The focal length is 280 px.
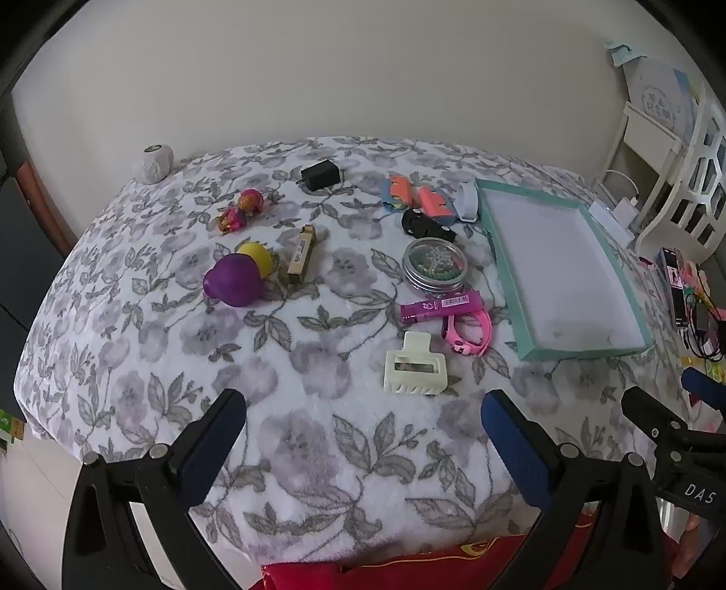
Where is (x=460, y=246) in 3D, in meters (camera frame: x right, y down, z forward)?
(0.126, -0.084, 0.335)

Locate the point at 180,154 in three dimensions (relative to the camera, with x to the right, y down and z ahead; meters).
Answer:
(-0.509, -0.441, 0.566)

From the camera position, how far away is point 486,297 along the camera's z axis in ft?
0.96

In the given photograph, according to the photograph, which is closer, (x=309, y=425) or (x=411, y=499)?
(x=411, y=499)

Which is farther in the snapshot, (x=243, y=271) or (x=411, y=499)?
(x=243, y=271)

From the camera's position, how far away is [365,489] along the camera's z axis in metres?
0.19

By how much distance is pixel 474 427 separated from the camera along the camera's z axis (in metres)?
0.22

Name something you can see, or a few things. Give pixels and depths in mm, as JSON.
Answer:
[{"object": "round tin", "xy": [434, 264], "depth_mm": 282}, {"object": "purple tube", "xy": [439, 307], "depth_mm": 258}, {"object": "flowery blanket", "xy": [318, 454], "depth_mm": 208}, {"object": "cream hair clip", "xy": [415, 366], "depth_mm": 230}]

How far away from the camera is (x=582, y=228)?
0.37 m

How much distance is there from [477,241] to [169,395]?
0.41 metres

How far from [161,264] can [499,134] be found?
28.38 inches

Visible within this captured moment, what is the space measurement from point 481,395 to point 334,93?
62.0cm

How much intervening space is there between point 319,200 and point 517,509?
452 millimetres

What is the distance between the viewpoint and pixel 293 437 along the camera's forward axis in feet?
0.71

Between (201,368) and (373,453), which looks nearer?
(373,453)

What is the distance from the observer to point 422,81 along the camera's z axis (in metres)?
0.43

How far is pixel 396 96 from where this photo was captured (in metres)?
0.46

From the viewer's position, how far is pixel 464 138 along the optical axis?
51.8 cm
